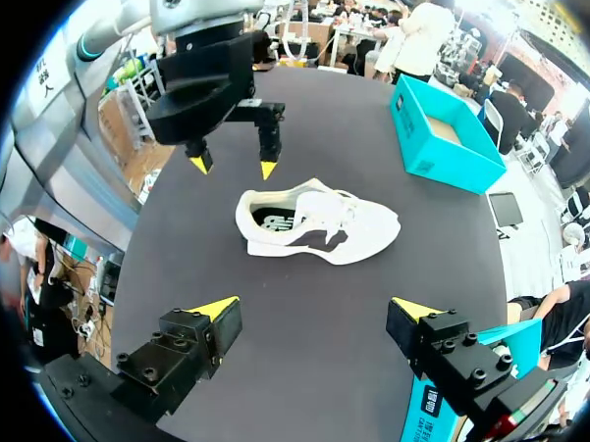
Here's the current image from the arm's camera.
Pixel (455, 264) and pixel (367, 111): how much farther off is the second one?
0.234 metres
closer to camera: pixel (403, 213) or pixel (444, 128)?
Pixel (403, 213)
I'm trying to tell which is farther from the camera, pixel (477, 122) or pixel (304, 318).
Pixel (477, 122)
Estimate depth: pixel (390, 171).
0.468 metres
